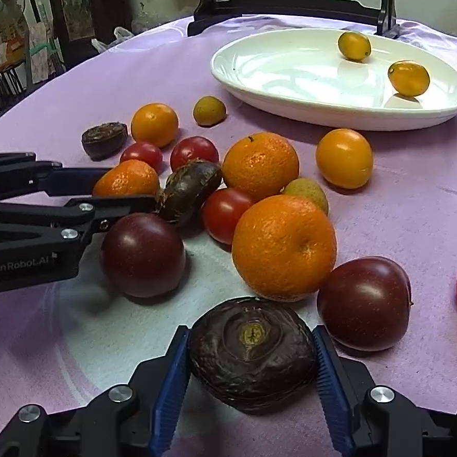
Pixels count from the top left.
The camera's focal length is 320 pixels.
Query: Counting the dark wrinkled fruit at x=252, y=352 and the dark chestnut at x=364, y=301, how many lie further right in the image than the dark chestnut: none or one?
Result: None.
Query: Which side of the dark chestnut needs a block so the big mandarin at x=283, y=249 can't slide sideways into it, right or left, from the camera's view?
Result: Left.
